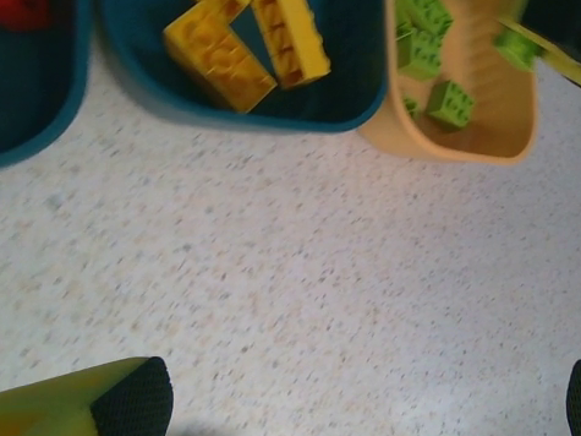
Input: Suppose the image were accidentally flipped horizontally. Would the green lego near (450, 105) then show up to the right or left of the orange-yellow lego near (203, 44)?
Output: left
Input: Suppose a straight sweep across the picture passes the green lego near (450, 105) and then the orange-yellow lego near (203, 44). Does it end on the right or left side?
Output: left
